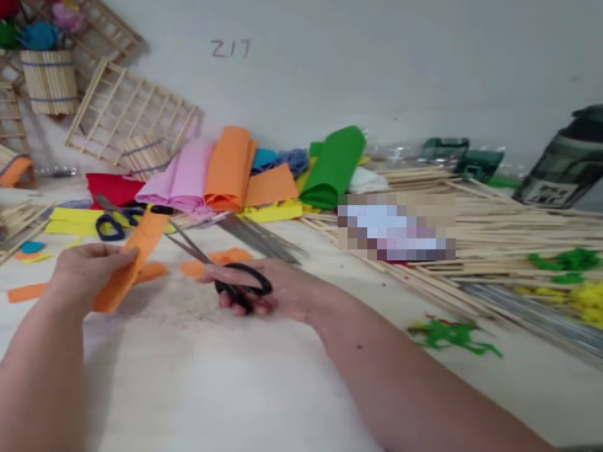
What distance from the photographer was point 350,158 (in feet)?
2.399

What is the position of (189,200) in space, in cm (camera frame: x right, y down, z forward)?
(-16.4, -5.4, 58.2)

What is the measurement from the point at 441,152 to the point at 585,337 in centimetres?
54.2

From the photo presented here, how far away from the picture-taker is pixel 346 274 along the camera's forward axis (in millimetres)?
494

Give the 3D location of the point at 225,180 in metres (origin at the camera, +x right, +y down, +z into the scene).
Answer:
(-0.113, -0.094, 0.607)

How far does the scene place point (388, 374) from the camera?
0.293 meters

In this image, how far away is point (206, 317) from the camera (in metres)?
0.374

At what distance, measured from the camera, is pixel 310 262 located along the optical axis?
1.667ft

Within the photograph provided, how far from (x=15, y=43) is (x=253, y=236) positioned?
51.7 centimetres

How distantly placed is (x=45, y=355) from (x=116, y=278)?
0.412ft

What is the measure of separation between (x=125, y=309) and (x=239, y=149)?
0.444 metres

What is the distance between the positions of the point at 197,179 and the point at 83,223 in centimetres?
20.5

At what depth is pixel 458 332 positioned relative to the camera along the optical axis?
16.55 inches

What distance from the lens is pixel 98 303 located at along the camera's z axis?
308mm

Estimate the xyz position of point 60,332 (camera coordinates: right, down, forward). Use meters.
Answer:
(-0.175, 0.104, 0.242)

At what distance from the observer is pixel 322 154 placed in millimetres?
735

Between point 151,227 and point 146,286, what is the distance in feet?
0.310

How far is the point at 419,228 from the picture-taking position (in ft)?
1.822
